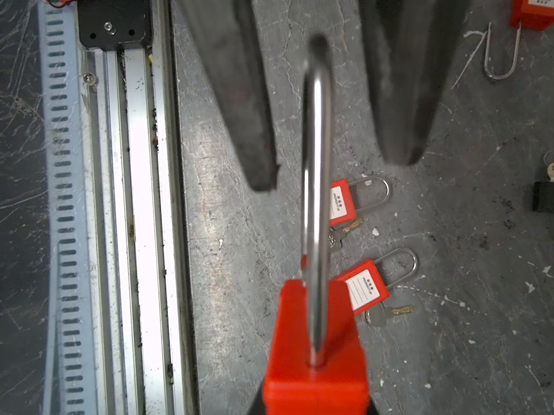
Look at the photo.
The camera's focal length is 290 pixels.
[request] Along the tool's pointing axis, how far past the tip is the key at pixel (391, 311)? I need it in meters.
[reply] about 0.162 meters
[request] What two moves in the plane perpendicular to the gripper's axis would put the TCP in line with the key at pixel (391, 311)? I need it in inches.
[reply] 3.3 inches right / 4.8 inches down
